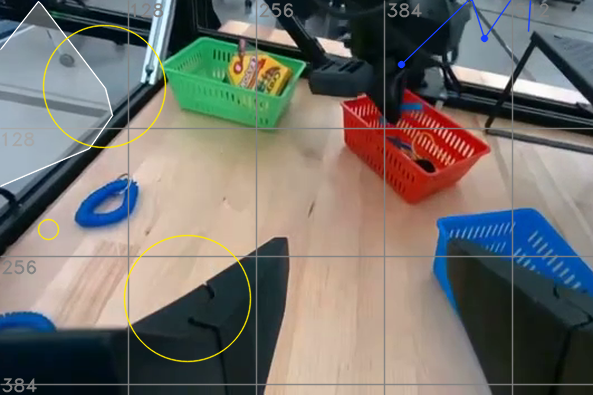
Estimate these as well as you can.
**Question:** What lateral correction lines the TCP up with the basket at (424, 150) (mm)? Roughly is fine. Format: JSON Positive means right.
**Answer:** {"right_mm": 103}

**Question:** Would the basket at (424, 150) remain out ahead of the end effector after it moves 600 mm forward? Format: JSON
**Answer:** {"result": false}

